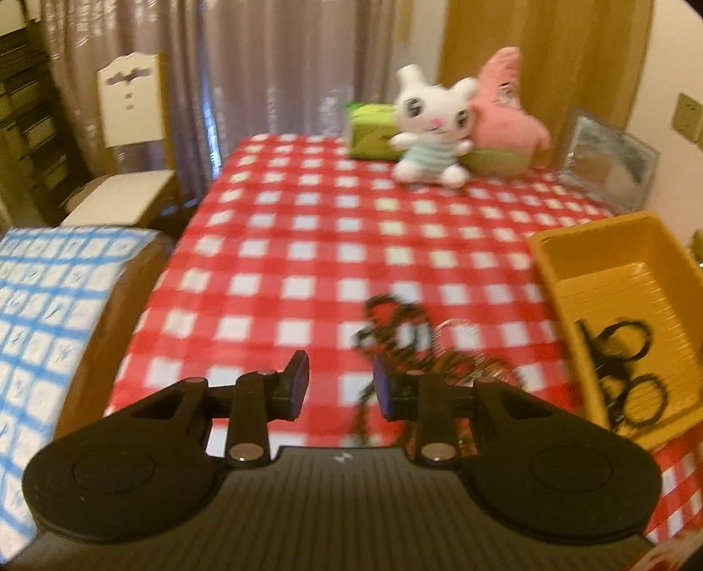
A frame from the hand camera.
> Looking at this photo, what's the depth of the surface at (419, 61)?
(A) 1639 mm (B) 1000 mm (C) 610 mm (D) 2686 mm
C
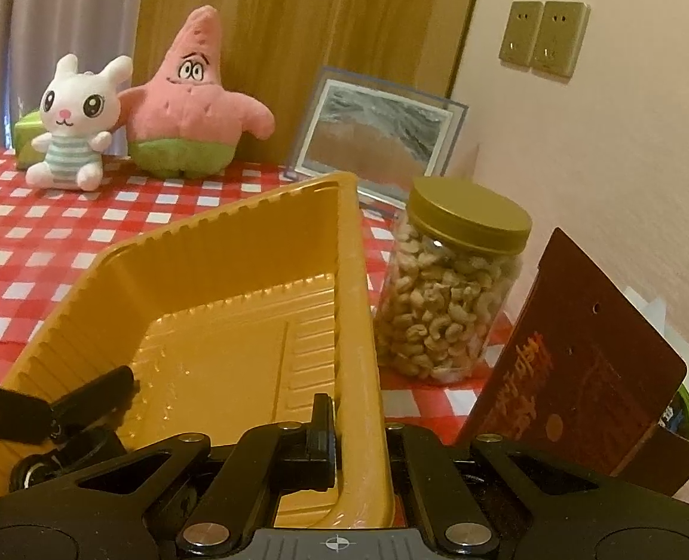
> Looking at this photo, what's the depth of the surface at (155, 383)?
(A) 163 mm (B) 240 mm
B
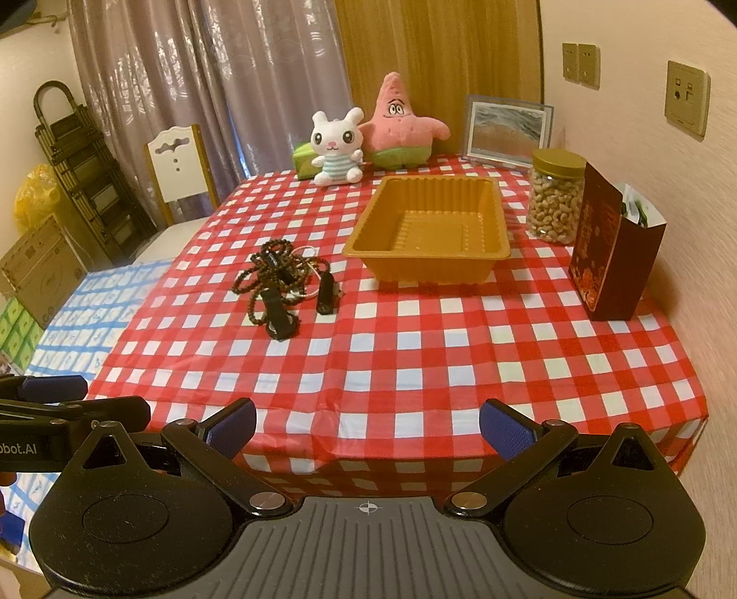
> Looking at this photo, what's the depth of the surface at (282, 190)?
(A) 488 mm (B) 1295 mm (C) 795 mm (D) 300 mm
C
